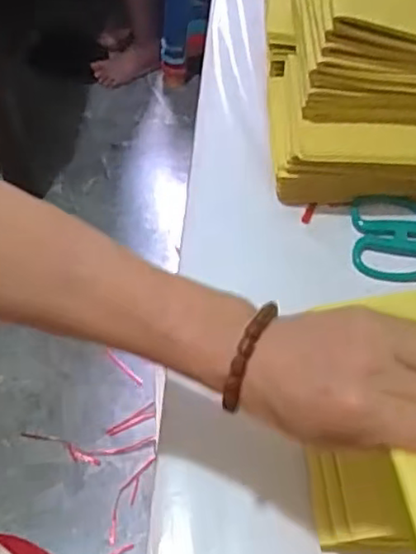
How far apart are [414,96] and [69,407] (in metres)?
1.103

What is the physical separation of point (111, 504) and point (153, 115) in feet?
3.707

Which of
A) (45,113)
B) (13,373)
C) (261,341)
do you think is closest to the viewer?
(261,341)

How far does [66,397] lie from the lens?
142.8cm

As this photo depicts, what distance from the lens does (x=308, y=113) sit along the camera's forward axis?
0.525 meters

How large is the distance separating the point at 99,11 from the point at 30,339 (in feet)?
3.259

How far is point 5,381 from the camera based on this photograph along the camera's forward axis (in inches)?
56.99

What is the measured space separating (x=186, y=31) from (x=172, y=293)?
5.766 feet

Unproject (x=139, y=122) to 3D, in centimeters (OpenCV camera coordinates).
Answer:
(-20.7, -46.3, 192.2)

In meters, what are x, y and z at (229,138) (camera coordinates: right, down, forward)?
(0.021, -0.136, 0.636)

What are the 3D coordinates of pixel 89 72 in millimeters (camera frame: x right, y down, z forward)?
(-380, -654, 2050)

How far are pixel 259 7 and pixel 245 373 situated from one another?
551 millimetres

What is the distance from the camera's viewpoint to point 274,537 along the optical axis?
0.416 m

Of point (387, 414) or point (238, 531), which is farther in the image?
point (238, 531)

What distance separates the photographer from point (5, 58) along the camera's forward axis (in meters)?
1.999

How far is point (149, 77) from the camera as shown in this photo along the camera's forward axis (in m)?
1.976

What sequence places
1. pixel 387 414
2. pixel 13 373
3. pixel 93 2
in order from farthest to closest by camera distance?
1. pixel 93 2
2. pixel 13 373
3. pixel 387 414

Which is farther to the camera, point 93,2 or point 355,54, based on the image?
point 93,2

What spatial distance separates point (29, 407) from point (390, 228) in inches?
40.82

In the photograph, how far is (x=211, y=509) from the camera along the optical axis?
42.3 centimetres

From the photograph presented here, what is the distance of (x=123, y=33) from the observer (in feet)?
6.686

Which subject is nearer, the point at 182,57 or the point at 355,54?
the point at 355,54

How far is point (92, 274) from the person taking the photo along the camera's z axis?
32.8 cm
